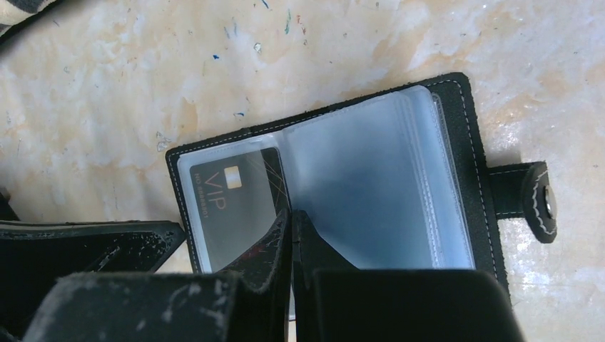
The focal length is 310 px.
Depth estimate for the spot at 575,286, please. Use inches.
4.7
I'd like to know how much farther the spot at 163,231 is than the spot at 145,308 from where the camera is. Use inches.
5.5
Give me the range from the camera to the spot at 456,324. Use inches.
1.2
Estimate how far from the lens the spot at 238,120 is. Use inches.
6.5
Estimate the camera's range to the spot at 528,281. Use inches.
5.0
